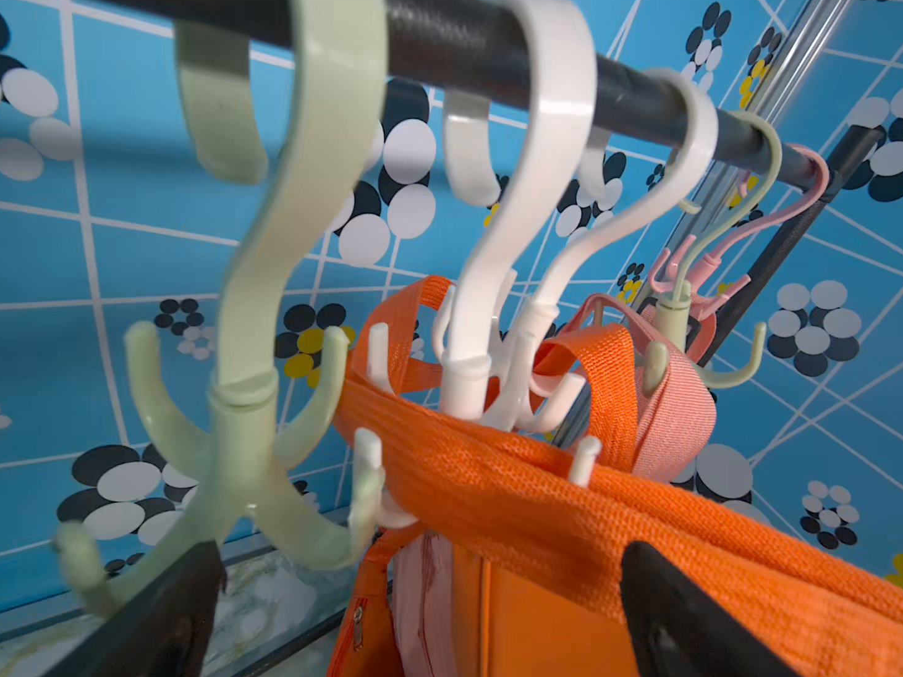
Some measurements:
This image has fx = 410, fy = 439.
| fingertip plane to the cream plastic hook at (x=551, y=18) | 3.4cm |
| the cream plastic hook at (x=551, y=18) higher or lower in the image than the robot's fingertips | higher |
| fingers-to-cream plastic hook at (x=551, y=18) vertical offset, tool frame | 10.2cm up |
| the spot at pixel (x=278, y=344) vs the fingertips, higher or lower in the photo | higher |
